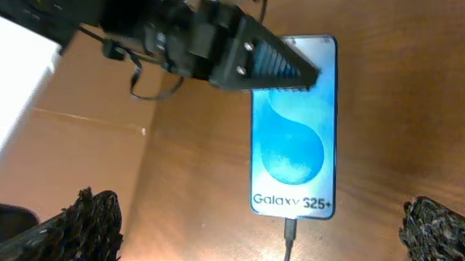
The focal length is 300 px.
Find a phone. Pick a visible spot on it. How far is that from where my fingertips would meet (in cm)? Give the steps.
Where the fingertips would meet: at (266, 209), depth ≈ 9.5 cm
Phone: at (293, 113), depth ≈ 26.0 cm
Ahead = object depth − fingertip depth = 26.0 − 9.5 = 16.5 cm
Right of the fingertips ≈ 2.3 cm
Down from the fingertips ≈ -2.1 cm
Straight-line distance = √(ahead² + right² + down²) = √(16.5² + 2.3² + (-2.1)²) = 16.8 cm
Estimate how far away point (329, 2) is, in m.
0.42
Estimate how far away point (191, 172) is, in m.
0.63
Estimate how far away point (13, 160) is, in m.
0.76
